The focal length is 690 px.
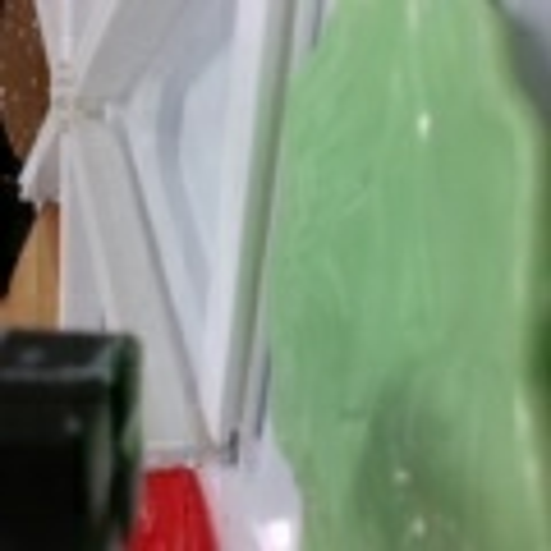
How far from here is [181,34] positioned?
0.425 ft

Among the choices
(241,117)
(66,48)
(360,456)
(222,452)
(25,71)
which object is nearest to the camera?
(360,456)

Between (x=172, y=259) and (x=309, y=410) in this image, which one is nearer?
(x=309, y=410)

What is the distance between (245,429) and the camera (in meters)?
0.121

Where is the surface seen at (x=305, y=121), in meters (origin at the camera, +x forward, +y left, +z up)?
(0.087, -0.001, 0.022)

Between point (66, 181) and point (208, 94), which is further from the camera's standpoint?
point (66, 181)

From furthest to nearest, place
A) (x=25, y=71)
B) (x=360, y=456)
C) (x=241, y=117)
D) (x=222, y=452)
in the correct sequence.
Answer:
(x=25, y=71), (x=222, y=452), (x=241, y=117), (x=360, y=456)

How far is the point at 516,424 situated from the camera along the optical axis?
1.74 inches

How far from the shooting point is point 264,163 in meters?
0.100

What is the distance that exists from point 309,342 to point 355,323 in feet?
0.046

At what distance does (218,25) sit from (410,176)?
78 mm

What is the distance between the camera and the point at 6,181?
623 mm

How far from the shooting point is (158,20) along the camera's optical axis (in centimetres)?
12.4

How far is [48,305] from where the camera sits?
23.1cm

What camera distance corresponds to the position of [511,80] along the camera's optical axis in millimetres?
49

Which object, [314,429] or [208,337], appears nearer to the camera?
[314,429]

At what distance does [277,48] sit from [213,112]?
42 millimetres

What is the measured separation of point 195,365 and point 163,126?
5.6 cm

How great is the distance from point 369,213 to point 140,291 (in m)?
0.076

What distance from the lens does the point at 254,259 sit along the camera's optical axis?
10.6cm

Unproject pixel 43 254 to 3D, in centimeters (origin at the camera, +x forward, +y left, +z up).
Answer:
(23.6, 8.6, 1.4)

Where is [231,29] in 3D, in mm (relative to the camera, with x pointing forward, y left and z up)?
(123, 12, 47)
